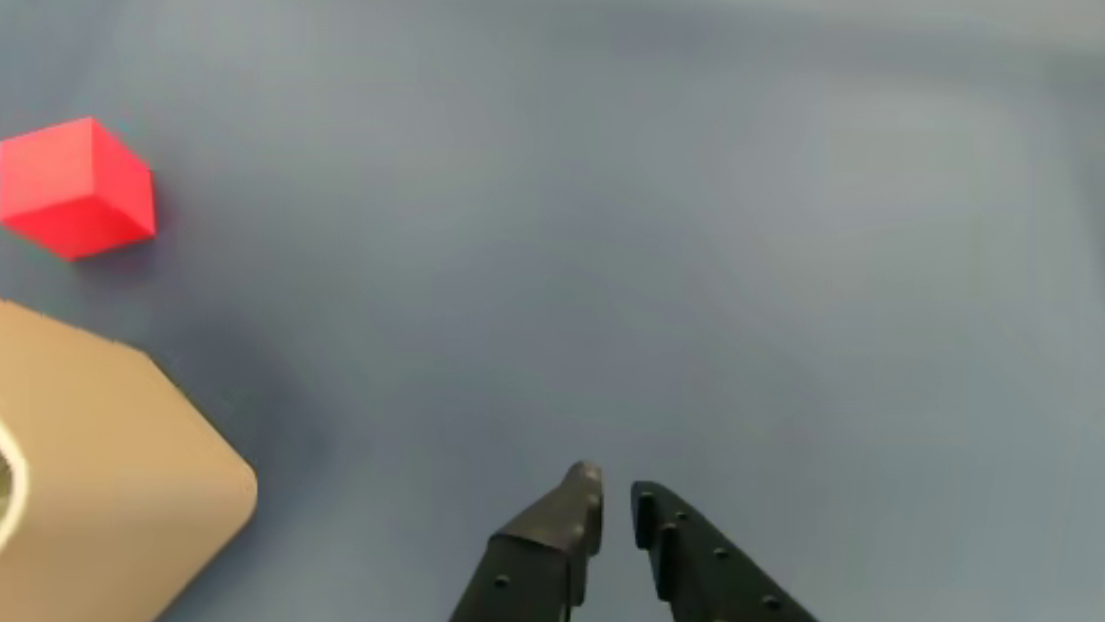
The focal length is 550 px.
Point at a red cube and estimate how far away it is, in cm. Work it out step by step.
Position in the image: (74, 191)
Endpoints: (54, 125), (88, 253)
Span in the image = √((88 − 54)² + (253 − 125)²) = 132 px
True span ≈ 4.8 cm
Depth = focal length × true span ÷ span in the image = 550 × 4.8 ÷ 132 = 20.0 cm
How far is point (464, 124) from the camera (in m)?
0.236
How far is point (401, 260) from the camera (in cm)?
21.7
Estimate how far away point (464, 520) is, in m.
0.188
